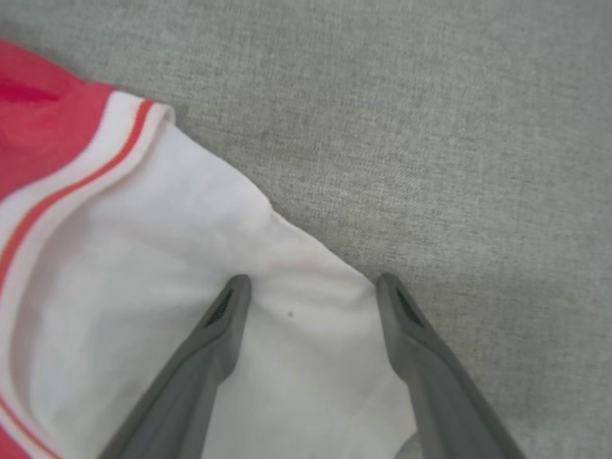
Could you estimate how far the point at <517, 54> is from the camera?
12.4 centimetres
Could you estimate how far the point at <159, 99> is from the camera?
10.6 centimetres
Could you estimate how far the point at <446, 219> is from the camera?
11.2 centimetres
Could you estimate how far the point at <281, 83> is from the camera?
11.0 centimetres
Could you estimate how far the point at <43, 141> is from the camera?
9.3 centimetres
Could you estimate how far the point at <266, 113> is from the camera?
10.8 centimetres
